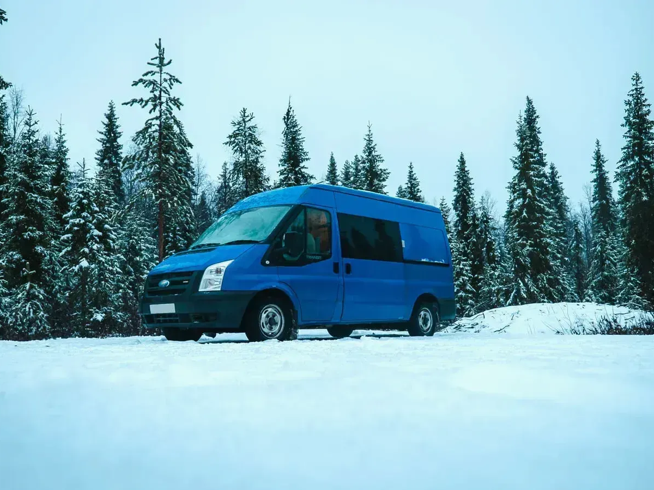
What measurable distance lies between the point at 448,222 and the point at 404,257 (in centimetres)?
3717

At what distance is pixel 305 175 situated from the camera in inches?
1561

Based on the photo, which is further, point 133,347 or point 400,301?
point 400,301

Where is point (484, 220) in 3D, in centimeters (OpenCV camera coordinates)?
(1319, -208, 5208)

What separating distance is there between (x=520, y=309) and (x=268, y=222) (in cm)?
844

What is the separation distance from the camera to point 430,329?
40.7ft

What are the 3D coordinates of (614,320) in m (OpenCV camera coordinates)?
(5.76, 1.51, 12.52)

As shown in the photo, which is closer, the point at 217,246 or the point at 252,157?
the point at 217,246

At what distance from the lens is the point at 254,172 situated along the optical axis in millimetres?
33305

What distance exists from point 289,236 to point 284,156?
31172 mm

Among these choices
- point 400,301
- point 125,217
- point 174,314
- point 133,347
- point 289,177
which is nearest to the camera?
point 133,347

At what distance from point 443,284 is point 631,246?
33.6 m

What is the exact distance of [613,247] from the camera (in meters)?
53.1

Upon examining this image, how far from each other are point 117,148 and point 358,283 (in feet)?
166

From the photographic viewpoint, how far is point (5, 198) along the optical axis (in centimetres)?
3109

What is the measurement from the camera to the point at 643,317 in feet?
40.8

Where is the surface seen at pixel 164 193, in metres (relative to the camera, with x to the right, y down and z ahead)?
(-6.64, -2.10, 25.13)

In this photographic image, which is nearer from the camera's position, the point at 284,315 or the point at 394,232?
the point at 284,315

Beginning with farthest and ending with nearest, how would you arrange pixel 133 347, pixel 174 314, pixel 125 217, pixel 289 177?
pixel 289 177 > pixel 125 217 > pixel 174 314 > pixel 133 347

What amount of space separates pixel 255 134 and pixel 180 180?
31.9 ft

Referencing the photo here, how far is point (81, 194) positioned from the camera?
3046 centimetres

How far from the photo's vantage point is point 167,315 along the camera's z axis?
9.02 metres

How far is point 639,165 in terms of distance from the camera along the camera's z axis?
1675 inches
